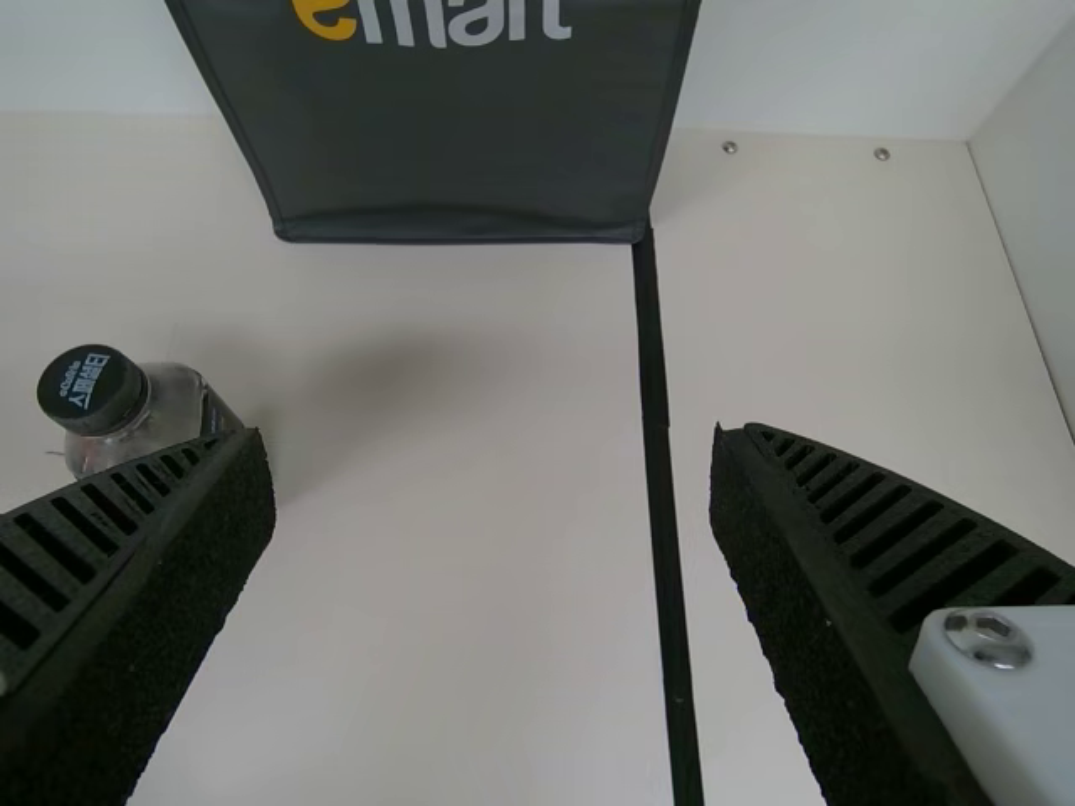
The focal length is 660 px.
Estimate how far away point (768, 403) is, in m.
0.486
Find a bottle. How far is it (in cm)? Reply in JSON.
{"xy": [121, 410], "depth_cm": 29.3}
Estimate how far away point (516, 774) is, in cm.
37.7
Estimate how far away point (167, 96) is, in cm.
56.3
